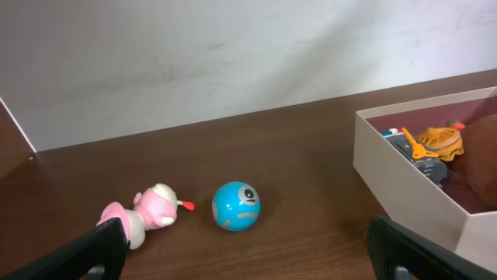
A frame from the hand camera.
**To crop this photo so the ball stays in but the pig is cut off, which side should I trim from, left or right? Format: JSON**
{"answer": "left"}

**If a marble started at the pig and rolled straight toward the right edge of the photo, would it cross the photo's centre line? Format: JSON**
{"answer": "yes"}

